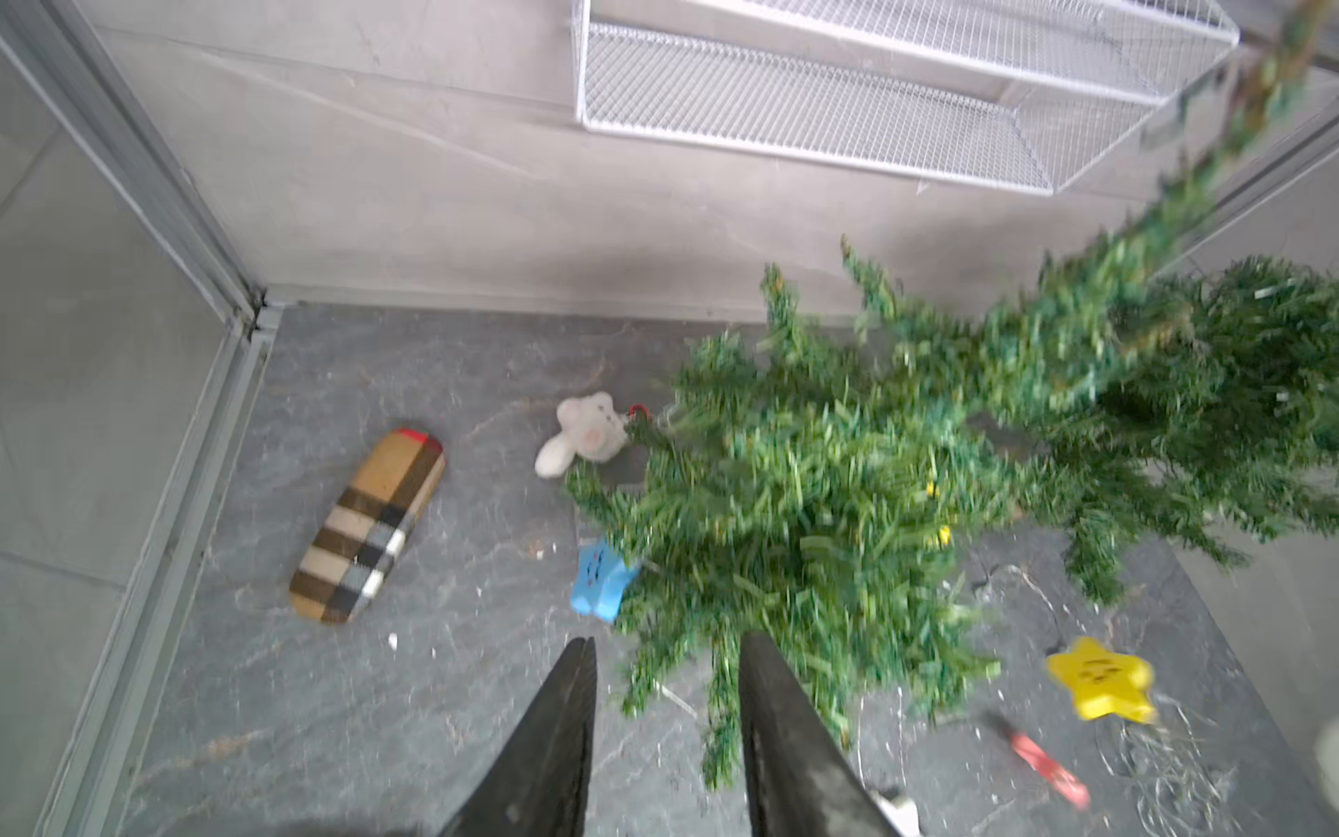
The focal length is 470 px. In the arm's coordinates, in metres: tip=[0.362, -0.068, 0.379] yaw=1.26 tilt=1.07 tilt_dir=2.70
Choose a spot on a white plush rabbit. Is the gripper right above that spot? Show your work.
White plush rabbit: at (593, 434)
Where the gripper would land: (573, 715)
Offset right in the image ≈ -0.007 m, after correcting for the viewing angle (in raw pixels, the point is right of the landing spot)
Offset up in the image ≈ 0.221 m
Image right, in the arm's axes = (cos(yaw), sin(yaw)) = (cos(1.26), sin(1.26)) = (0.306, 0.952)
Image up, in the arm's axes = (-sin(yaw), cos(yaw)) = (-0.952, 0.306)
Move = offset right × image right + offset up × image up = -0.007 × (0.306, 0.952) + 0.221 × (-0.952, 0.306) = (-0.213, 0.061) m
Target = tip + move = (0.362, -0.068) + (-0.213, 0.061) = (0.149, -0.007) m
Distance to move = √((-0.213)² + 0.061²) = 0.222 m
Lined up (within 0.02 m)? 0.222 ≥ 0.02, so no
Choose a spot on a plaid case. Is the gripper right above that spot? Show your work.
Plaid case: at (346, 565)
Where the gripper would land: (573, 715)
Offset right in the image ≈ -0.192 m
Offset up in the image ≈ 0.094 m
Image right, in the arm's axes = (cos(yaw), sin(yaw)) = (cos(1.26), sin(1.26)) = (0.306, 0.952)
Image up, in the arm's axes = (-sin(yaw), cos(yaw)) = (-0.952, 0.306)
Move = offset right × image right + offset up × image up = -0.192 × (0.306, 0.952) + 0.094 × (-0.952, 0.306) = (-0.148, -0.154) m
Target = tip + move = (0.362, -0.068) + (-0.148, -0.154) = (0.214, -0.222) m
Distance to move = √((-0.148)² + (-0.154)²) = 0.214 m
Lined up (within 0.02 m)? 0.214 ≥ 0.02, so no
